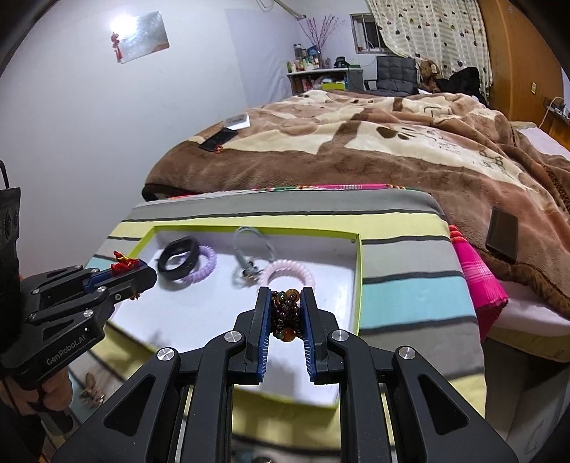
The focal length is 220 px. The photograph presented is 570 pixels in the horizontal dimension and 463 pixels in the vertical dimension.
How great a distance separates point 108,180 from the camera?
41.36 inches

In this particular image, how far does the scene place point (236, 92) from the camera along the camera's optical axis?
159.8 centimetres

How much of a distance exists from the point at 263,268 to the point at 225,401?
0.181 meters

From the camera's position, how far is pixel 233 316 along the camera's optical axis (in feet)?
0.627

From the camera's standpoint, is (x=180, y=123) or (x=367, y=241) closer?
(x=367, y=241)

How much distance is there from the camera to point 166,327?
19.0 cm

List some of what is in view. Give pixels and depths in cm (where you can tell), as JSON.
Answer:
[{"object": "dark phone", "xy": [218, 140], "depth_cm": 77.5}, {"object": "pink coil tie", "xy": [289, 271]}, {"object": "dark beaded bracelet", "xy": [285, 313]}, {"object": "lilac coil tie", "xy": [210, 265]}, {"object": "black band", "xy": [178, 258]}, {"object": "striped cushion", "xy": [410, 296], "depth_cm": 16.7}]

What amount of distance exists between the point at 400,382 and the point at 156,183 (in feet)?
2.898

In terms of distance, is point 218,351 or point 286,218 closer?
point 218,351

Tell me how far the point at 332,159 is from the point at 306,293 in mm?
481

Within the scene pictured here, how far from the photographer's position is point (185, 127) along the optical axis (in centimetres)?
137.7

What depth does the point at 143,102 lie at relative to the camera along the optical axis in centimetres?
103.3

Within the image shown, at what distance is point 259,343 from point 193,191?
0.639 meters

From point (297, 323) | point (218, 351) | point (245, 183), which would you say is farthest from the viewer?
point (245, 183)

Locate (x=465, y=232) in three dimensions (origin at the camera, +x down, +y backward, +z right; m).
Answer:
(-0.011, -0.281, 0.315)

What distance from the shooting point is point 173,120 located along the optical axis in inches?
50.12

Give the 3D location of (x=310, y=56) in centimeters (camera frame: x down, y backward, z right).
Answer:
(-214.5, -189.3, 32.1)

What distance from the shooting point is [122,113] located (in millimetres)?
954
